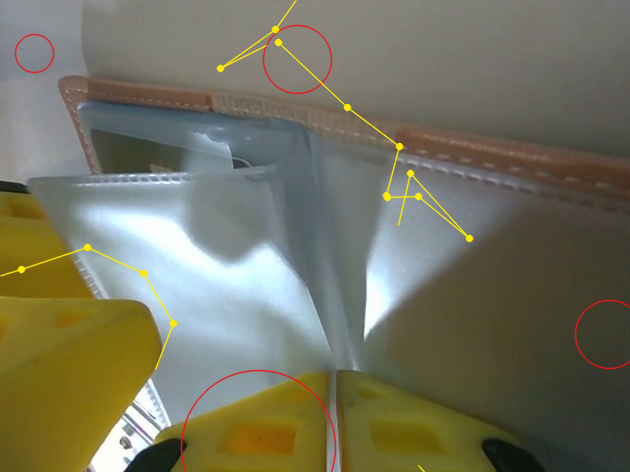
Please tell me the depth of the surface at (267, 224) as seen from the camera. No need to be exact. 8 cm
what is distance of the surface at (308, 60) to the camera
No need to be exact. 7 cm
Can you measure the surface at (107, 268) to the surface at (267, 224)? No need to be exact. 5 cm
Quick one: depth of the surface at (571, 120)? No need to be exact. 5 cm
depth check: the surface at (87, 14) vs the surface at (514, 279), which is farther the surface at (87, 14)
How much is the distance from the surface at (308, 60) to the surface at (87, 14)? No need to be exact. 7 cm
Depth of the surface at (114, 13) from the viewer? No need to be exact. 9 cm
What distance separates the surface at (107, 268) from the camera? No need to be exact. 10 cm
